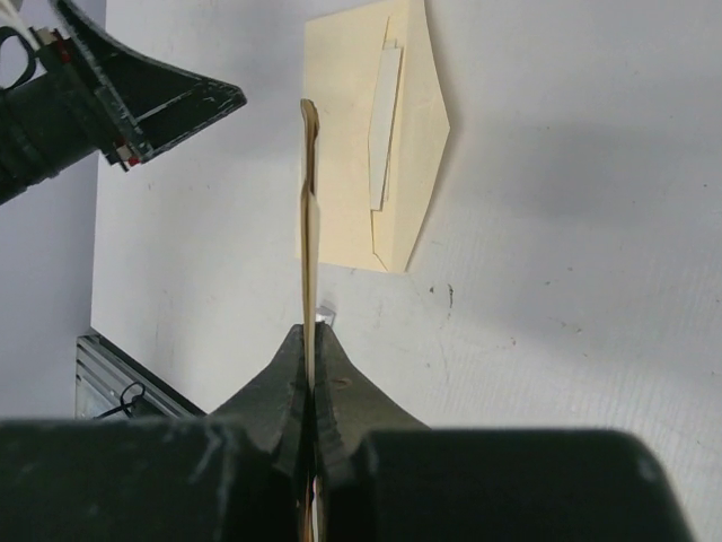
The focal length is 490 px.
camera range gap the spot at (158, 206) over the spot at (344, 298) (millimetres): 181
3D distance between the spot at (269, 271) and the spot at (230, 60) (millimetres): 234
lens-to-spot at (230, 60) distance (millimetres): 517
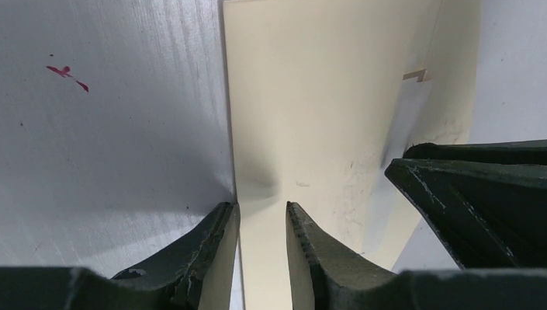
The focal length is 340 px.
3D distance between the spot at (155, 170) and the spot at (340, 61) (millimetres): 86
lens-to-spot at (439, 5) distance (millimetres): 159
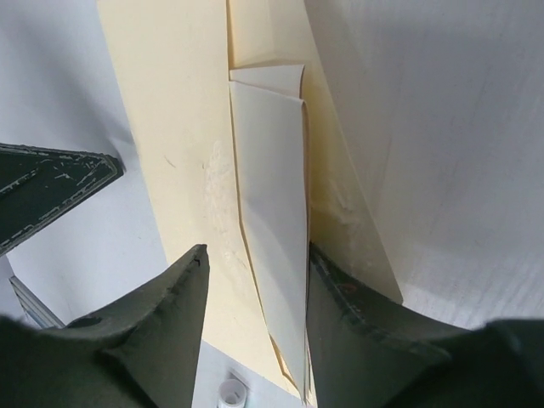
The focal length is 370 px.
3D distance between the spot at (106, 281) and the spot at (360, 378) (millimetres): 322
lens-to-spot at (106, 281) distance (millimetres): 332
